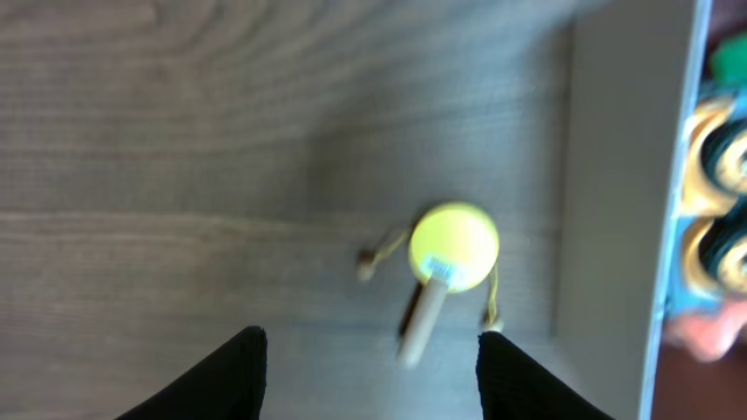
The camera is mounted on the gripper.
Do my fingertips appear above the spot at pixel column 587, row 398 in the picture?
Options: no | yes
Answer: yes
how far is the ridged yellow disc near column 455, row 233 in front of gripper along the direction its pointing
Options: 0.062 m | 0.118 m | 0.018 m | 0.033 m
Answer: 0.118 m
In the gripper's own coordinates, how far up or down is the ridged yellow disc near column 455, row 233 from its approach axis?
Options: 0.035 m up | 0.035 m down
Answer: 0.035 m down
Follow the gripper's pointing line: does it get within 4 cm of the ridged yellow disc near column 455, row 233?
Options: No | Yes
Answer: No
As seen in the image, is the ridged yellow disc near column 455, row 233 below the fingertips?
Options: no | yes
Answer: no
